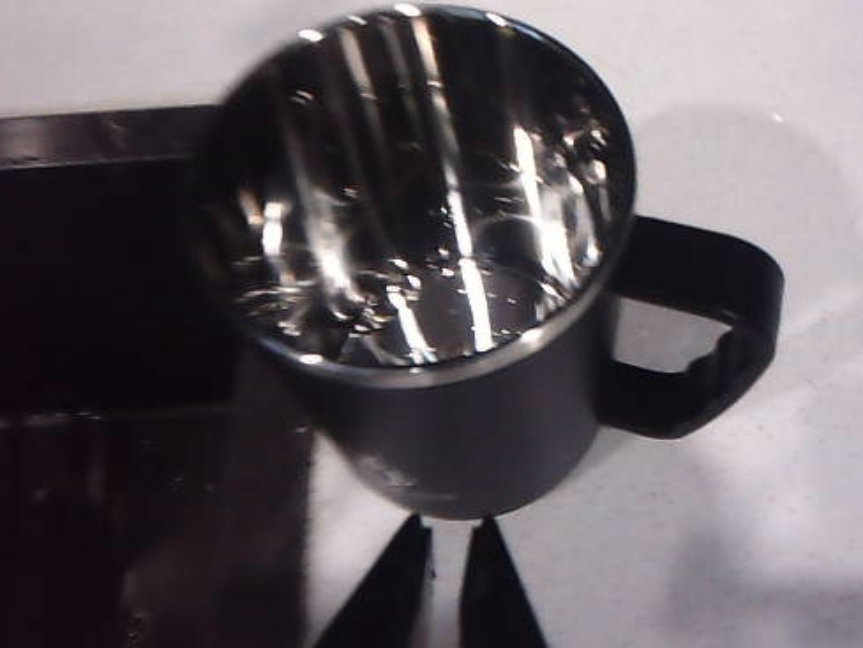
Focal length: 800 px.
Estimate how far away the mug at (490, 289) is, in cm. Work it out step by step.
Actual span: about 12.6 cm
Edge pixels: (269, 56), (624, 430)
Span in the image = sqrt((624 - 269)^2 + (430 - 56)^2) = 516 px
Distance from the camera = focal length * actual span / span in the image = 800 * 12.6 / 516 = 19.5 cm
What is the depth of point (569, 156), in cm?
17.3
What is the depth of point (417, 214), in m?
0.207
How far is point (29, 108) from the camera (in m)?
0.305
